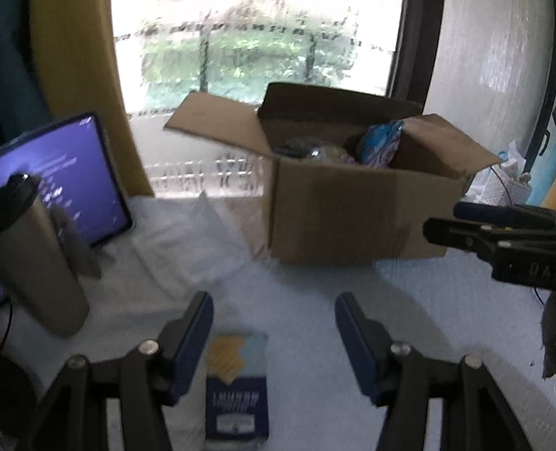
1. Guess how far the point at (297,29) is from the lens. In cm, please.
37.2
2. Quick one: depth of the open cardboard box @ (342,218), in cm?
27.6
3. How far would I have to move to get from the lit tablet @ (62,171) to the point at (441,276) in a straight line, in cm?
53.6
